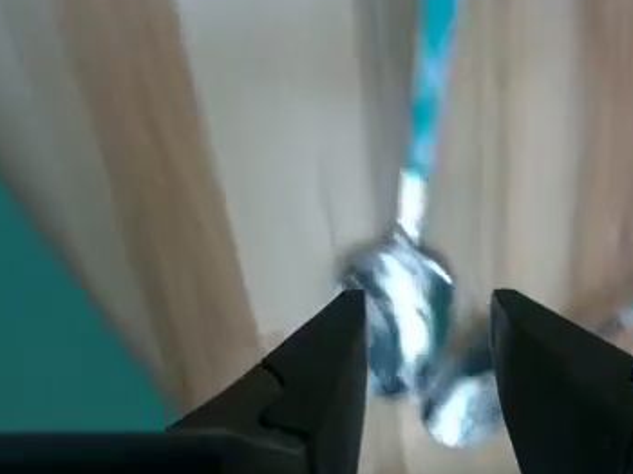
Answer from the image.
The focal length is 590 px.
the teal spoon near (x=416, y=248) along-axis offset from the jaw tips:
6.8 centimetres
